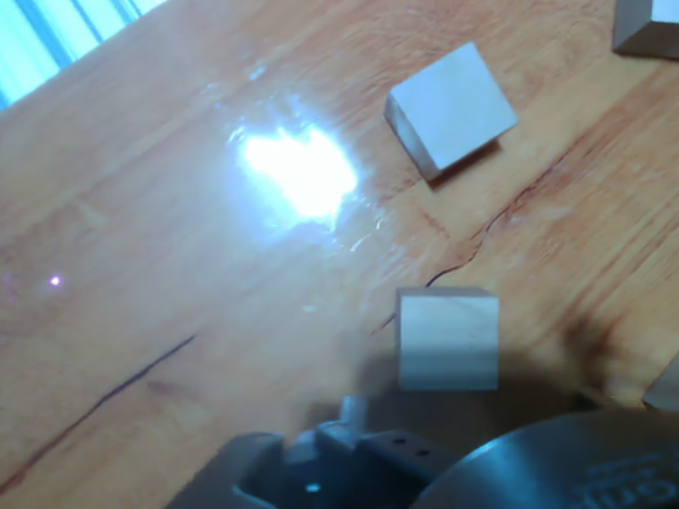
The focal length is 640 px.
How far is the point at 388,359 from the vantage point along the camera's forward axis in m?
0.37

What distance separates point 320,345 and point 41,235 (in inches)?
6.71

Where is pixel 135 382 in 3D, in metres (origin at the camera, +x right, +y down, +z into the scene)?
(-0.117, 0.073, 0.371)

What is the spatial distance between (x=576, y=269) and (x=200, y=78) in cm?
24.6

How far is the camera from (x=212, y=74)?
1.225 ft

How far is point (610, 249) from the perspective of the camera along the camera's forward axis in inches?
14.67

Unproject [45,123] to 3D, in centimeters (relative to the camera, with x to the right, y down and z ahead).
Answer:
(-16.7, -7.5, 37.3)

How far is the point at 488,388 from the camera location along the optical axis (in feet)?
1.06

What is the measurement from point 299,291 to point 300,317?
0.049 feet

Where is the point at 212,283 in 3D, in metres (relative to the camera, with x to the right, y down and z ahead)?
(-0.073, 0.017, 0.372)

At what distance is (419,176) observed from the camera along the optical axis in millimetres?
373

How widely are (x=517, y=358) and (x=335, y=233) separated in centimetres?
12.9

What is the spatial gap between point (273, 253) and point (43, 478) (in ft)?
0.59

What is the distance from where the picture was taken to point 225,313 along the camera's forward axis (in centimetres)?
37.1

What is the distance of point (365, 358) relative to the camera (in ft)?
1.22

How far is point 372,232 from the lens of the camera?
37.2 centimetres

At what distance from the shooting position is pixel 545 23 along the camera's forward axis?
37.3cm

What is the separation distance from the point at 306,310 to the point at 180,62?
0.16 meters
